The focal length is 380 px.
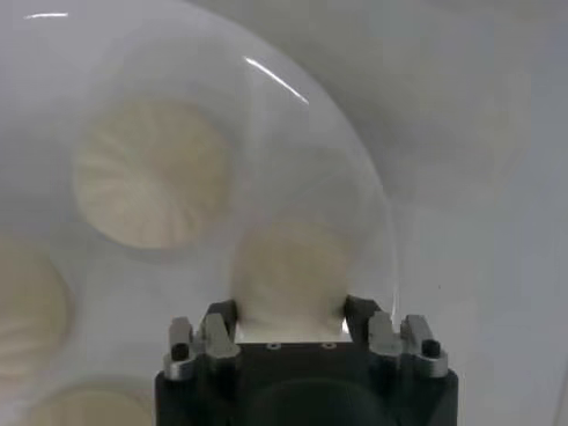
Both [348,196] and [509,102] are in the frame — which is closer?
[348,196]

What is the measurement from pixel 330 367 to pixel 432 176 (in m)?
0.166

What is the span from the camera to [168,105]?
20.0 cm

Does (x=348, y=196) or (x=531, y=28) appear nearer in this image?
(x=348, y=196)

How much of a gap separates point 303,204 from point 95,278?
4.86 inches

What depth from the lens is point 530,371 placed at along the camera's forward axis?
0.303 meters

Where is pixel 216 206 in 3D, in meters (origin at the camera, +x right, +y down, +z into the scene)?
(-0.037, -0.003, 0.211)

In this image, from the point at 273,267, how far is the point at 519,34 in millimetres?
246

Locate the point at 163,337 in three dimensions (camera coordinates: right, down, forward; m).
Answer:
(-0.070, 0.072, 0.217)

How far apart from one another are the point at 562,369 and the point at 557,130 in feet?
0.636

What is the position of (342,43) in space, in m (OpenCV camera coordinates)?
(0.037, -0.106, 0.241)

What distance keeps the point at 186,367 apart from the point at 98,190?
0.340 feet

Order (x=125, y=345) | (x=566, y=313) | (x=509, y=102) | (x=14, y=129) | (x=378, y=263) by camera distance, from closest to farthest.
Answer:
(x=14, y=129) < (x=125, y=345) < (x=378, y=263) < (x=509, y=102) < (x=566, y=313)

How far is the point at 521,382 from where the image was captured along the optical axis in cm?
30.1

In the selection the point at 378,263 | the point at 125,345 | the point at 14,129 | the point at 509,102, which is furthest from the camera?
the point at 509,102

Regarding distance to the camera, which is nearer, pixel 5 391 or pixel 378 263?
pixel 5 391

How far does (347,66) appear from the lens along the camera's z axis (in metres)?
0.243

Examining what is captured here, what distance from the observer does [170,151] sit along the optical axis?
0.198 m

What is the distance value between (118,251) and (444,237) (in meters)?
0.214

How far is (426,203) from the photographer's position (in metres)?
0.265

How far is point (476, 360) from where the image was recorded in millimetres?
287

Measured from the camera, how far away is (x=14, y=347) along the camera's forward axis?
19.4 centimetres

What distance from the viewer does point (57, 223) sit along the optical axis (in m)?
0.197
